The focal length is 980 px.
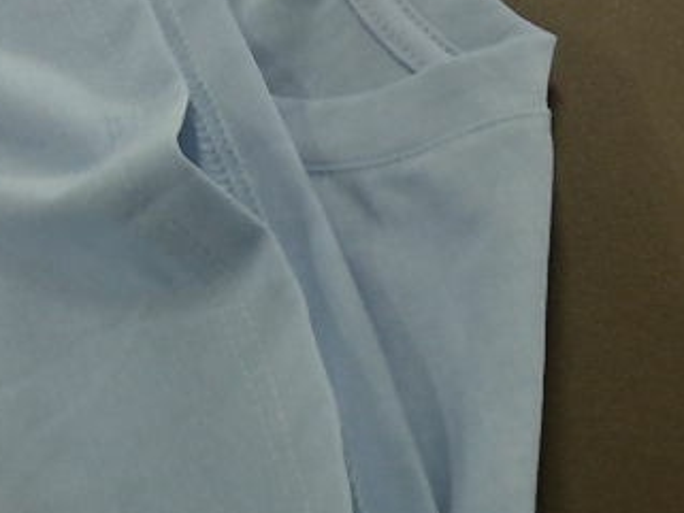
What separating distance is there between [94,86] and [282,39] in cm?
4.6

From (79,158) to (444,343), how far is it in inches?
3.70

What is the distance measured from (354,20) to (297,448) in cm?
9.7

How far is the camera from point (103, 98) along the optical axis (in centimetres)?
23.2

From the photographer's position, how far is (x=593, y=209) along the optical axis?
0.672ft

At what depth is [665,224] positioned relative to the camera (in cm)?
20.1

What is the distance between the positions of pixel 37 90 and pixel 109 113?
0.020 metres

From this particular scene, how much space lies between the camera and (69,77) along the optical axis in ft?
0.771

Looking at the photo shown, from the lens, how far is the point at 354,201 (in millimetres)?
218

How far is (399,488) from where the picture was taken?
7.69 inches

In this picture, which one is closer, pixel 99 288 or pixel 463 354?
pixel 463 354

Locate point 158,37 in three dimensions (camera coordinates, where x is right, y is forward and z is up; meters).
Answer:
(-0.043, 0.233, 0.051)

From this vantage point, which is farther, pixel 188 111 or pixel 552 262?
pixel 188 111

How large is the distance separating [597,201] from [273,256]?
0.230ft

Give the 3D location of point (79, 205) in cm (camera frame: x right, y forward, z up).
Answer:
(-5.9, 22.4, 1.1)

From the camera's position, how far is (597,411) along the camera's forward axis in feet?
0.646

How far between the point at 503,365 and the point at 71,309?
0.099m

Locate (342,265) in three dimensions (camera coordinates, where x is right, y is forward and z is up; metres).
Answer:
(0.000, 0.213, -0.002)

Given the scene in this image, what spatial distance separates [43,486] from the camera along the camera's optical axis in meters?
0.219

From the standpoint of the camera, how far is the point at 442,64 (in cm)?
21.8
